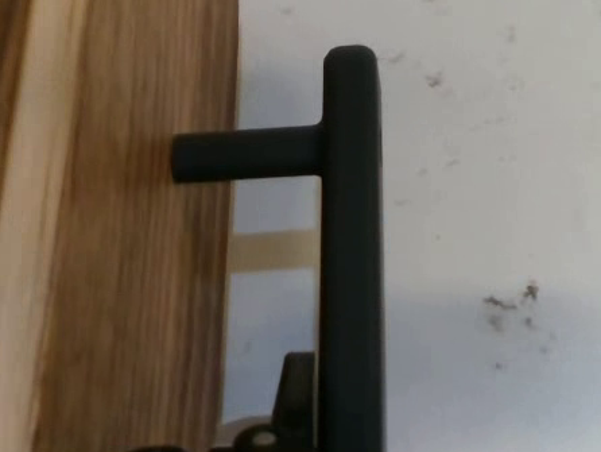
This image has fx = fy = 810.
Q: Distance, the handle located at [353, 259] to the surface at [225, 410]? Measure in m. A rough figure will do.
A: Approx. 0.09 m
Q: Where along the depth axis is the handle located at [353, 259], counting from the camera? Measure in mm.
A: Approx. 192 mm
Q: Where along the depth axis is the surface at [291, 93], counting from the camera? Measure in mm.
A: Approx. 296 mm
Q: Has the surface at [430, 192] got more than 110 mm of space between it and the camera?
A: Yes
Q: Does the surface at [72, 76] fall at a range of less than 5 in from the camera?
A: No
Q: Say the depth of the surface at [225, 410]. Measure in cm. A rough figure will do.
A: Approx. 26 cm
